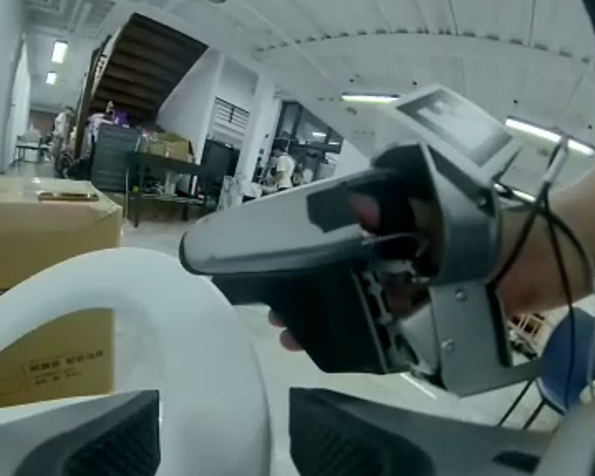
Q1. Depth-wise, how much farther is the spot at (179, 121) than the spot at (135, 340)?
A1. 2.85 m

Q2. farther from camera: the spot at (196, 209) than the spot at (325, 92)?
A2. No

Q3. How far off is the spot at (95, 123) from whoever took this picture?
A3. 2.60 m

